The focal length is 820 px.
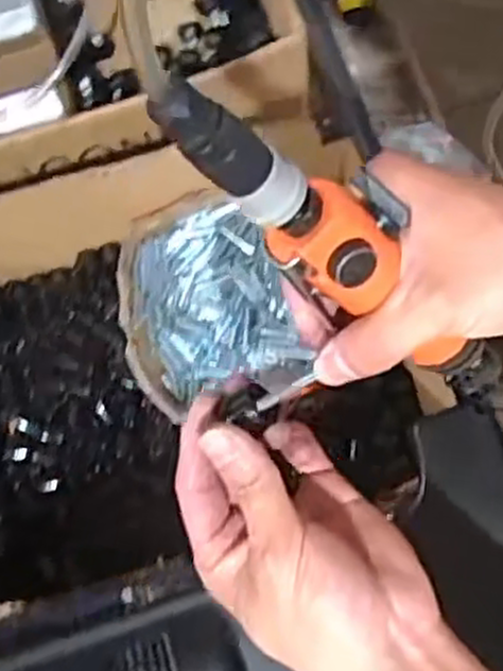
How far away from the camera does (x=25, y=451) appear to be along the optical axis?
758 mm

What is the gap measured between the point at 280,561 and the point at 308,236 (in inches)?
5.24

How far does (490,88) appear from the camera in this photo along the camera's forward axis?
1641 millimetres

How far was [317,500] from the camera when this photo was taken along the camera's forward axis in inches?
15.13

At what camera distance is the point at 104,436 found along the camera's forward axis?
2.451ft

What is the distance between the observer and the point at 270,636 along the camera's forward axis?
0.357m

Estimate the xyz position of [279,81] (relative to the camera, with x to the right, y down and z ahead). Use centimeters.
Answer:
(2.5, -22.5, 71.2)

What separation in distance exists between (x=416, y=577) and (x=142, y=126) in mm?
502

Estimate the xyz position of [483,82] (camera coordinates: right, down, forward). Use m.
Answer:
(0.477, -0.521, 1.641)

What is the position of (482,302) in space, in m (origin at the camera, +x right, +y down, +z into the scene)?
(0.090, -0.014, 0.318)

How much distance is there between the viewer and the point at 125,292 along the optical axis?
0.721 meters

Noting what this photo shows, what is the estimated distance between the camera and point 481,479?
0.540 metres

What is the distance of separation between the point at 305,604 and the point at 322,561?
19 millimetres

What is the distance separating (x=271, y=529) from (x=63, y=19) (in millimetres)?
721

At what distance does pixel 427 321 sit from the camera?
321 millimetres

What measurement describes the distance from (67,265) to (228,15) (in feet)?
1.005

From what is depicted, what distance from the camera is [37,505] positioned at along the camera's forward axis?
2.431 ft
